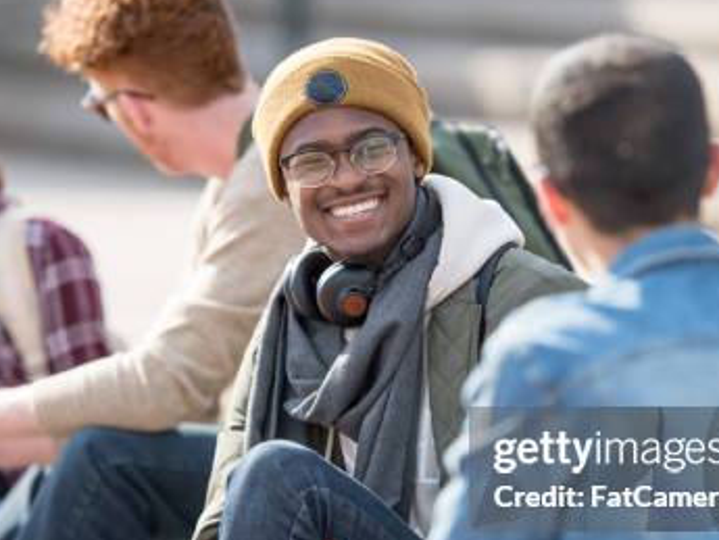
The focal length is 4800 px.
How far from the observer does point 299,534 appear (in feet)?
19.9

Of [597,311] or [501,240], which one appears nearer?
[597,311]

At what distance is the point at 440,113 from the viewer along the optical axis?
47.1 ft

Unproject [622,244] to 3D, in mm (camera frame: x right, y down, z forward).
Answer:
(276, -26, 5040)

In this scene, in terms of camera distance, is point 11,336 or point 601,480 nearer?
point 601,480

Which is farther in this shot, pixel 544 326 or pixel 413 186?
pixel 413 186

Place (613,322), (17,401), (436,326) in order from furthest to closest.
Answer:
(17,401) > (436,326) > (613,322)

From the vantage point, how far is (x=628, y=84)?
501 cm

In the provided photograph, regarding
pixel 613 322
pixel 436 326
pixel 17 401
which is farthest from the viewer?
pixel 17 401

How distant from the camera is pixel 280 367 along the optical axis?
6760mm

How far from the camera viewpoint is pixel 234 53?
8.07 meters

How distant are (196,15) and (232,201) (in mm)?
351

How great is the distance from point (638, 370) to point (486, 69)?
30.4 feet

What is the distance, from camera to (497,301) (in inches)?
257

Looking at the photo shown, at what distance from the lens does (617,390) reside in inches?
190

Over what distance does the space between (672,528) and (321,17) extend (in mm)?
10771

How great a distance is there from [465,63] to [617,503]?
9.10 m

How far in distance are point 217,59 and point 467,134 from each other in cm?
47

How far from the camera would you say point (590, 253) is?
522cm

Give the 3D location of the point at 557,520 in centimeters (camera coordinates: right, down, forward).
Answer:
(21, 26, 500)

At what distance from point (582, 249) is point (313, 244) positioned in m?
1.50

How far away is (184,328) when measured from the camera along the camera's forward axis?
7.80 m

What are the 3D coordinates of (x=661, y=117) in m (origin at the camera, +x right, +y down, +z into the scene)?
(0.31, -0.16, 5.00)
